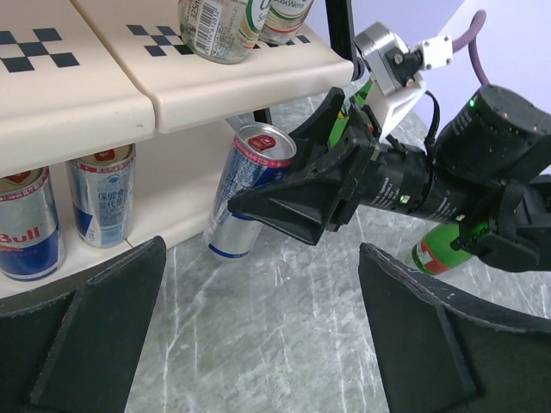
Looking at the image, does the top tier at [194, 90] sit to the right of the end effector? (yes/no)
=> no
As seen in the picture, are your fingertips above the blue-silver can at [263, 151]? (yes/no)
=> No.
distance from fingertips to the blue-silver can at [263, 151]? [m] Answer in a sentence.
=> Distance from the claw tips to the blue-silver can at [263, 151] is estimated at 0.13 m.
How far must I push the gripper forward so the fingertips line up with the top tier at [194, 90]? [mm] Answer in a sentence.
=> Along the tool axis, the top tier at [194, 90] sits beyond the tool tip by 126 mm.
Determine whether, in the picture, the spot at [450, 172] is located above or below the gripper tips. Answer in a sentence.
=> In the picture, the spot at [450, 172] is above the gripper tips.
